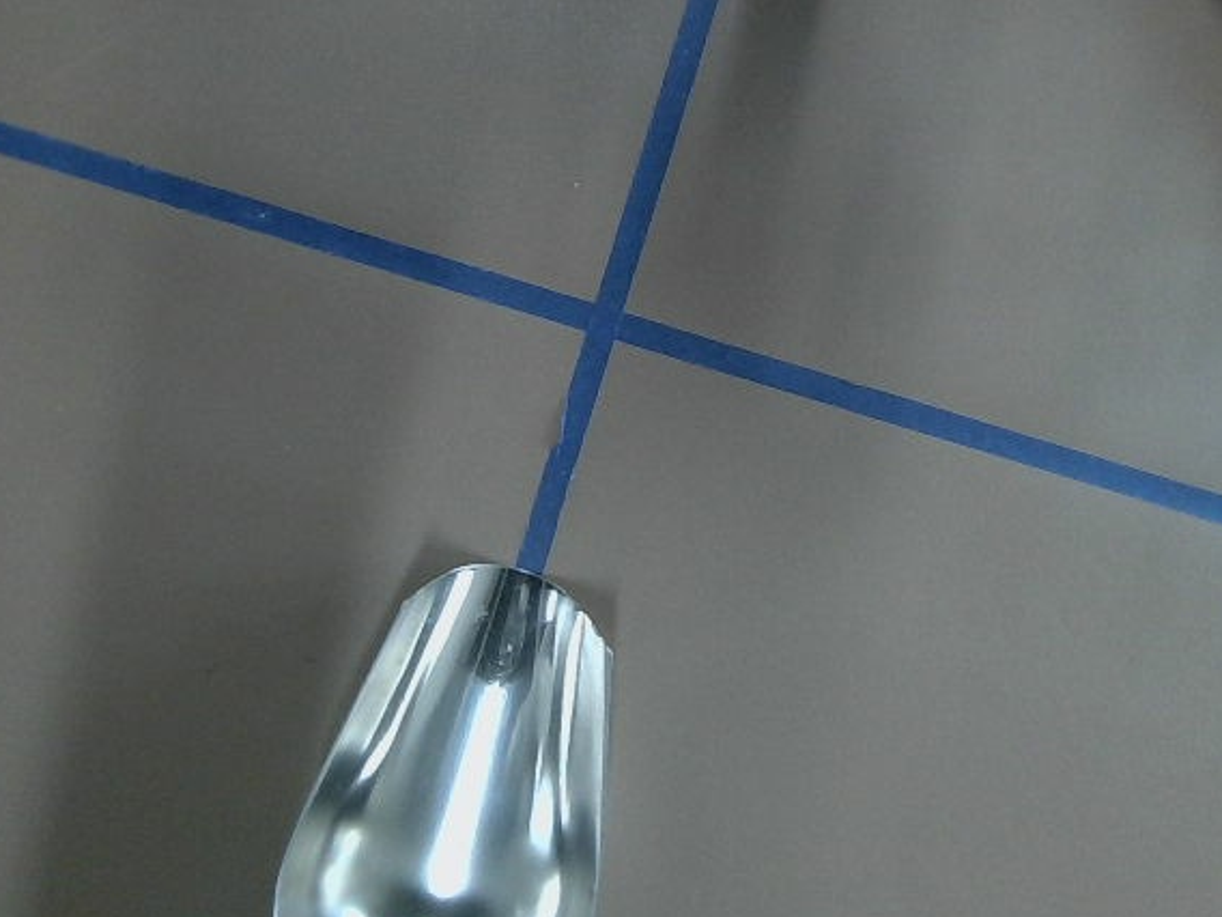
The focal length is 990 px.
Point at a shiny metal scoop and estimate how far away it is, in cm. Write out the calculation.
Location: (450, 814)
Edge pixels: (334, 745), (605, 753)
Apparent span = √((605 − 334)² + (753 − 745)²) = 271 px
Actual span ≈ 8.8 cm
Distance from the camera = focal length × actual span / apparent span = 990 × 8.8 / 271 = 32.1 cm
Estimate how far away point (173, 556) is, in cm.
33.0
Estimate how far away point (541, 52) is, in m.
0.33
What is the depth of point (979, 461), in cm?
35.1
